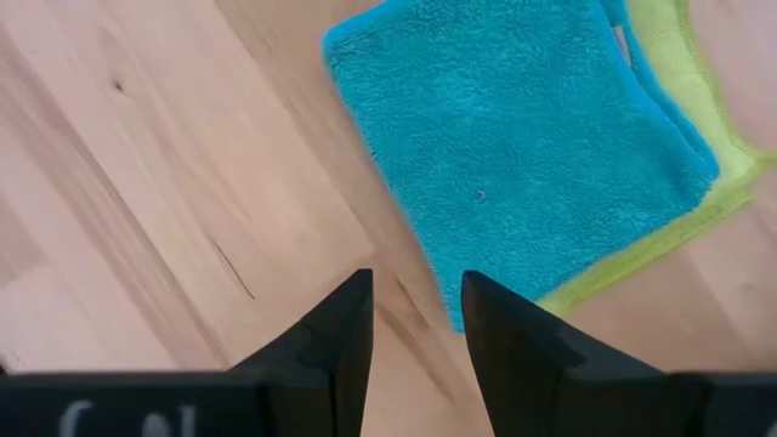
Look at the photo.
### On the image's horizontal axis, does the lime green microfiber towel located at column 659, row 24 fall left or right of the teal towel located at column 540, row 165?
right

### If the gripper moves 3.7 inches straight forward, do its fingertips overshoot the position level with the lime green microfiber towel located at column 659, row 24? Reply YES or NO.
NO

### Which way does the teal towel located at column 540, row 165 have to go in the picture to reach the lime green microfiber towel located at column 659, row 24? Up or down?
up

